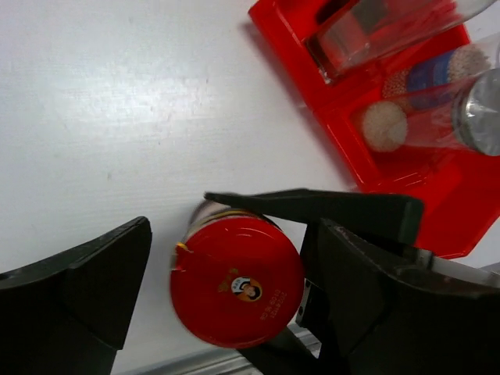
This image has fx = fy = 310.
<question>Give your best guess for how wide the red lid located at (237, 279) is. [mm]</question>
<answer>about 65 mm</answer>
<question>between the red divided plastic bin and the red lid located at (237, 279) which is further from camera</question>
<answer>the red divided plastic bin</answer>
